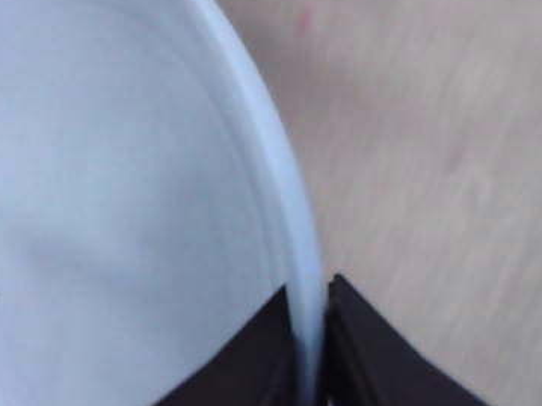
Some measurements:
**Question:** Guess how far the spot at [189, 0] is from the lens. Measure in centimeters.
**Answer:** 12.3

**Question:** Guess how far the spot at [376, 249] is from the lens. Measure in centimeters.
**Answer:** 39.8

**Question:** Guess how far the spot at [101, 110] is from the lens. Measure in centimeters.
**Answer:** 18.3

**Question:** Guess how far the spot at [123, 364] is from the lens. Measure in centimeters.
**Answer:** 19.1

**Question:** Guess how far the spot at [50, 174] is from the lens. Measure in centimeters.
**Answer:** 20.1

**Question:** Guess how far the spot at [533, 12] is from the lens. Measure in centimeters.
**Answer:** 39.6

